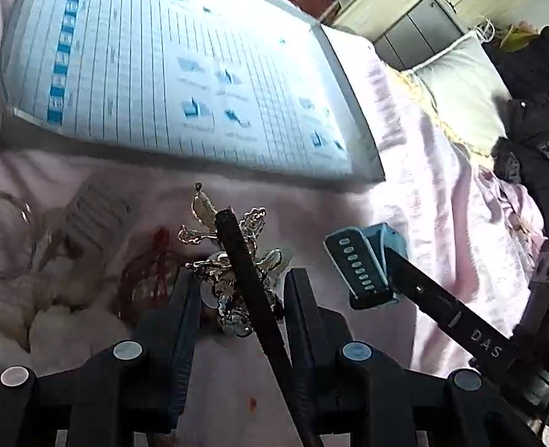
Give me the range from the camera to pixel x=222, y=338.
0.200 m

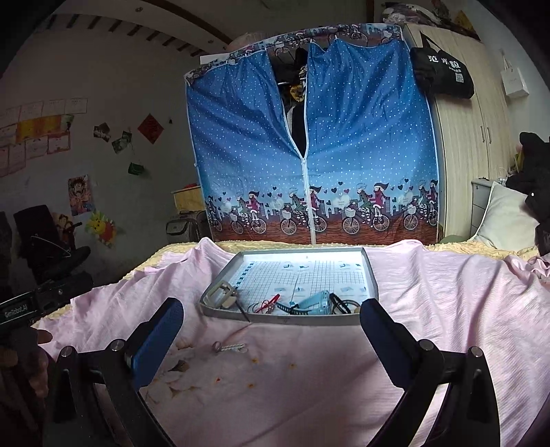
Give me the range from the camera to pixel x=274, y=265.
0.568 m

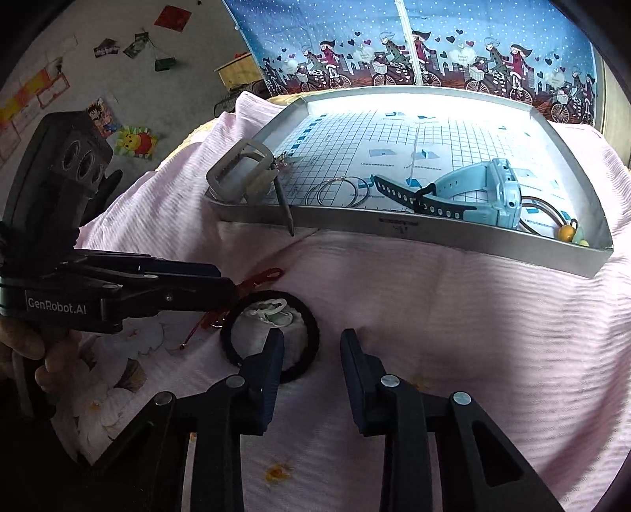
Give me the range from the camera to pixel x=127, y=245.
0.212 m

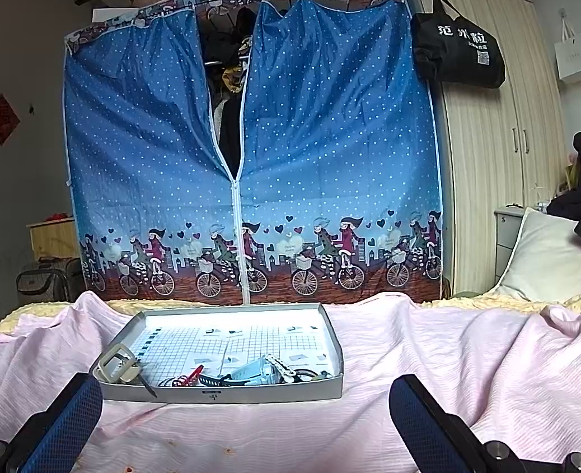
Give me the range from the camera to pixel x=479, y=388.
0.343 m

